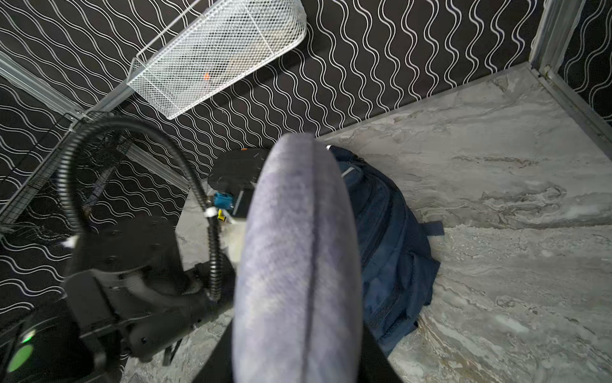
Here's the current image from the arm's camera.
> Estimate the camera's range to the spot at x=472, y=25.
45.7 centimeters
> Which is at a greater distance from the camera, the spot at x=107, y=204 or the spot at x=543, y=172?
the spot at x=107, y=204
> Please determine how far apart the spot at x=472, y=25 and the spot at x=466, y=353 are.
58.4 centimeters
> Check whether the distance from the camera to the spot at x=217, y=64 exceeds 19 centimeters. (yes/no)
yes
